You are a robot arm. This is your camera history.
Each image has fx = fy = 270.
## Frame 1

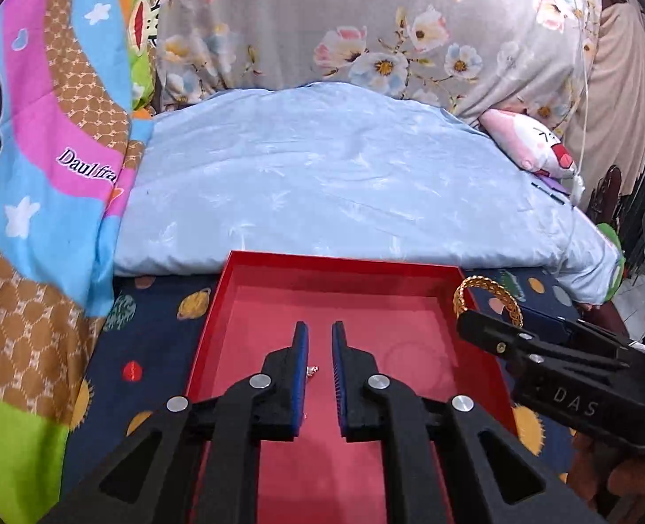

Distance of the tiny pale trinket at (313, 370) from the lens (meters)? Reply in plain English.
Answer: Somewhere near 0.22 m.
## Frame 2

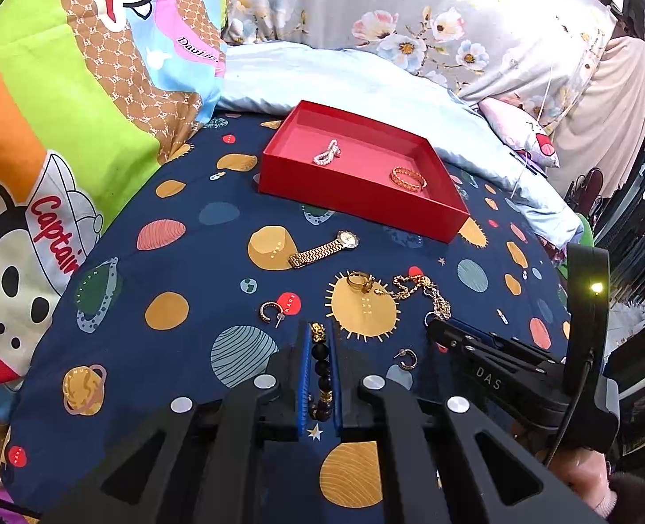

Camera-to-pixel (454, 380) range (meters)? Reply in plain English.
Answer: It's 0.20 m away.
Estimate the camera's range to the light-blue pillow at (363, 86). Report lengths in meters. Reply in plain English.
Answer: Close to 0.67 m.
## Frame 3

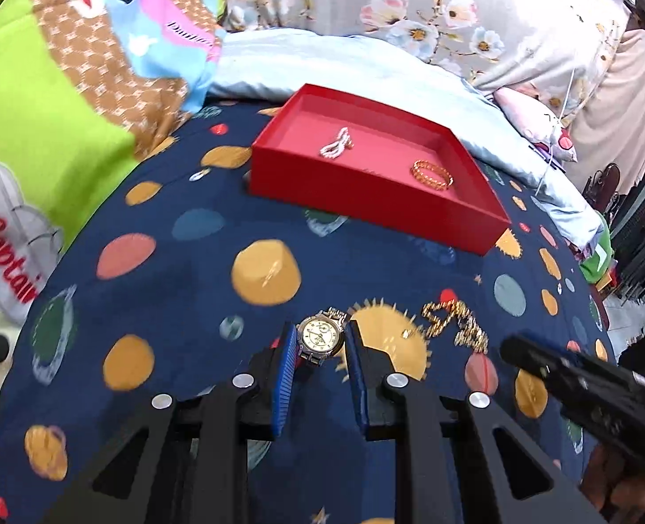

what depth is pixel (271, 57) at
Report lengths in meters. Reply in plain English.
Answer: I'd say 0.45 m.
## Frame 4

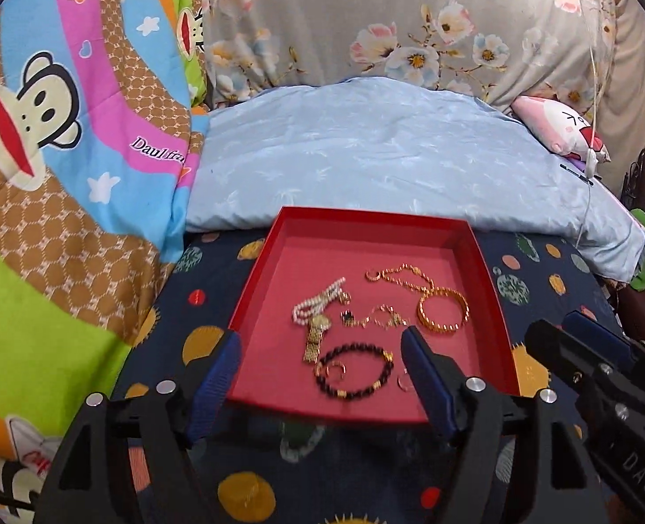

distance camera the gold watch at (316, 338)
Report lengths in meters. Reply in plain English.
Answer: About 0.25 m.
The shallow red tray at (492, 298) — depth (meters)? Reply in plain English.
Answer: Estimated at 0.23 m.
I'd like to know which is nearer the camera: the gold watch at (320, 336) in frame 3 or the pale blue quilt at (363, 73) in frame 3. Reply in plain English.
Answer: It's the gold watch.
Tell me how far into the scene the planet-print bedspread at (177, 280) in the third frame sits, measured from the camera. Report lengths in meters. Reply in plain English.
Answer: Close to 0.16 m.
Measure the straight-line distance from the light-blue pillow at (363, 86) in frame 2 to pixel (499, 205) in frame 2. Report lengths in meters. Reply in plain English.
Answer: The distance is about 0.50 m.
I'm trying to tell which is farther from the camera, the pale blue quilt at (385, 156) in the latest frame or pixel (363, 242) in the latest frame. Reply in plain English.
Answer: It would be the pale blue quilt at (385, 156) in the latest frame.
